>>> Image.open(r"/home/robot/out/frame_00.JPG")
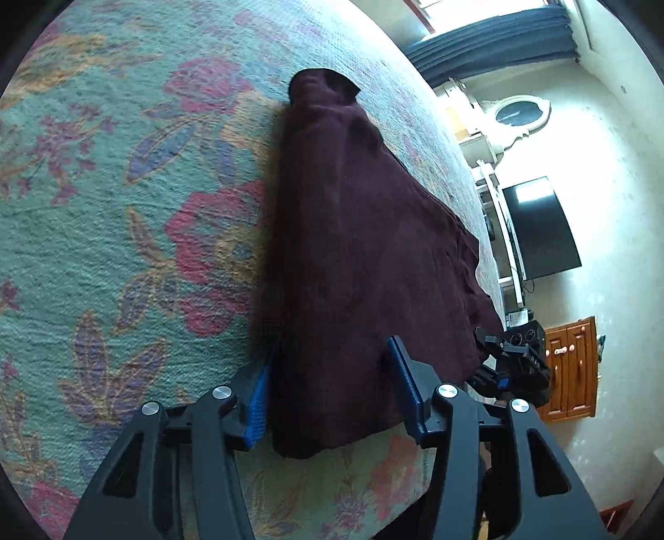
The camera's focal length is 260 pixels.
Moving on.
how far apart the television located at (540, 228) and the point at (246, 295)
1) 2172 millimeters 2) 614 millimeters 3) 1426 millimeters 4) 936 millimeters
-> 1) 2172 millimeters
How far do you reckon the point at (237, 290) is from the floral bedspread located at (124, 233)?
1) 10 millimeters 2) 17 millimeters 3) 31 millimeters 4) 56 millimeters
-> 4) 56 millimeters
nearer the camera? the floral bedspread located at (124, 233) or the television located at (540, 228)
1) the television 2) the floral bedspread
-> 2) the floral bedspread
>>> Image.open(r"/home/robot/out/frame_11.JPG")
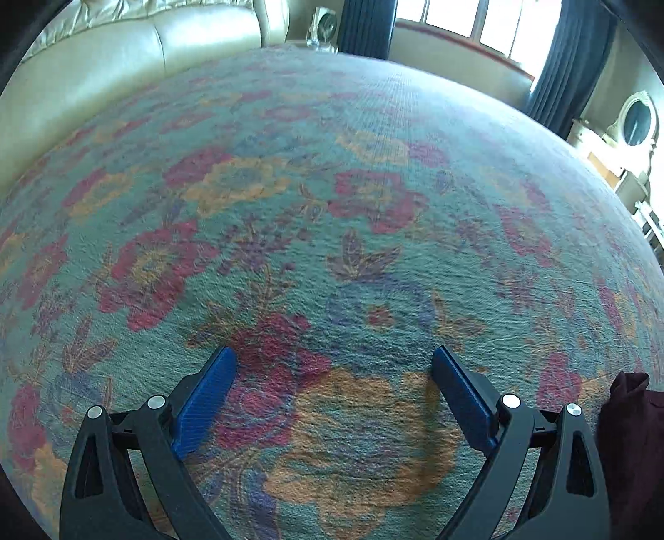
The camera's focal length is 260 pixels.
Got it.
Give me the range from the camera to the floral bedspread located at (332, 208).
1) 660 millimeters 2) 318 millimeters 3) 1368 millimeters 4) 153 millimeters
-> 4) 153 millimeters
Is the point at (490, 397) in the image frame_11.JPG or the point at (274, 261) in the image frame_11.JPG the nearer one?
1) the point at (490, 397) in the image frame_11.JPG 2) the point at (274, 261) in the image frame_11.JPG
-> 1) the point at (490, 397) in the image frame_11.JPG
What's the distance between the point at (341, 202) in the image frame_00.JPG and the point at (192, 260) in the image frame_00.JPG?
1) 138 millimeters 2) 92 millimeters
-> 2) 92 millimeters
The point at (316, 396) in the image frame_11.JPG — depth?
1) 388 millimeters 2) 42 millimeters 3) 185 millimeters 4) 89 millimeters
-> 4) 89 millimeters
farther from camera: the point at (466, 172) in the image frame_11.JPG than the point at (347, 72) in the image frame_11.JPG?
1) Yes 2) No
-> 2) No
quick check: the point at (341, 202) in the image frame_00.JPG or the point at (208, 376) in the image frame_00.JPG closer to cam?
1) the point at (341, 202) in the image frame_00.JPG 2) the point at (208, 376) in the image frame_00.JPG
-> 2) the point at (208, 376) in the image frame_00.JPG
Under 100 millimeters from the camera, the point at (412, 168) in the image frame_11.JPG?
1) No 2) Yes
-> 1) No
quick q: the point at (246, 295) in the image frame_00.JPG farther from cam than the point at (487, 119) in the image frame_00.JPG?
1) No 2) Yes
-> 1) No
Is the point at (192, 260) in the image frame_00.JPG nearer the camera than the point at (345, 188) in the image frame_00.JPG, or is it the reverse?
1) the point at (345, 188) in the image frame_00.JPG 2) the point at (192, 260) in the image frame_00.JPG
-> 2) the point at (192, 260) in the image frame_00.JPG
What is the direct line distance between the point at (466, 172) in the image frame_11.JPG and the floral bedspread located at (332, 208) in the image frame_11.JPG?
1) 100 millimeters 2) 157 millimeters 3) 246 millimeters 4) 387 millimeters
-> 2) 157 millimeters
